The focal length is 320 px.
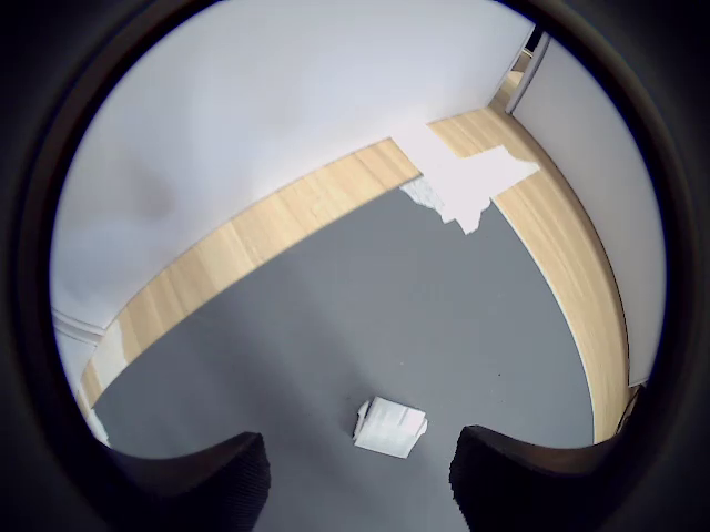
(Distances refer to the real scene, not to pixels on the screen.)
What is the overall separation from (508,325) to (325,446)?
4.29 inches

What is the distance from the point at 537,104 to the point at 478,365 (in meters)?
0.203

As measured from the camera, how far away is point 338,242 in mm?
149

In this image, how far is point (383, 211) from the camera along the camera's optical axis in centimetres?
15.7

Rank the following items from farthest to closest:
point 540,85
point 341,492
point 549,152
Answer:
point 549,152 → point 540,85 → point 341,492

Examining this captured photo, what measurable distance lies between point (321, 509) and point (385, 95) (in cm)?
21.1

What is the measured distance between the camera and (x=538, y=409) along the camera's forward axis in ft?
0.429

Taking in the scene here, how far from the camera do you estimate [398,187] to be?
0.531 ft

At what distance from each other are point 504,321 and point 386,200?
3.49 inches

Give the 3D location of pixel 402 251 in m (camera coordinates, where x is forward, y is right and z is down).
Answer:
(0.151, 0.021, -0.011)

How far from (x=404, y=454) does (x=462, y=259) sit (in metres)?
0.101

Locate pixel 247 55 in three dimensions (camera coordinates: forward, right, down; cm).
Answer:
(6.1, -3.4, -6.7)

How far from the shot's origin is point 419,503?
0.363 feet

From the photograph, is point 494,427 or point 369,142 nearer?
point 494,427

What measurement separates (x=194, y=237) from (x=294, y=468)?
12.3 cm

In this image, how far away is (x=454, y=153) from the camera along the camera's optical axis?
0.175m

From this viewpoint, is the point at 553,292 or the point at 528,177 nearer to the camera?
the point at 553,292

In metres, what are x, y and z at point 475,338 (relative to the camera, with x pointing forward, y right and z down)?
(0.141, 0.057, 0.031)

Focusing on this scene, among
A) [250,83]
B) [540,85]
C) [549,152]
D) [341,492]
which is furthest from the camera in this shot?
[549,152]

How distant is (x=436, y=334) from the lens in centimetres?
14.0

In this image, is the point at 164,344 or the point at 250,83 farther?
the point at 164,344

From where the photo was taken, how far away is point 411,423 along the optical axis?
11.7 cm

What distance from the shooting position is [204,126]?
8.0 centimetres
